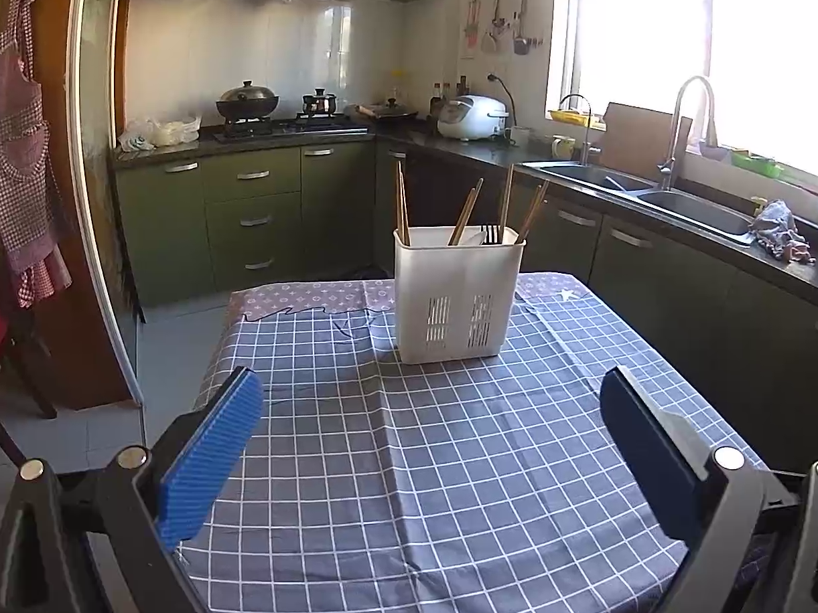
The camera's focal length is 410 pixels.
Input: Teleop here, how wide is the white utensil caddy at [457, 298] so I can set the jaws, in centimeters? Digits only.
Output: 13.9
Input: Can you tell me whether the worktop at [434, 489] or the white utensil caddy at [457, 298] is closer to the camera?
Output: worktop
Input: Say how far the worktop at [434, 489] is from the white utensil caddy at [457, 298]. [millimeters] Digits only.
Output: 215
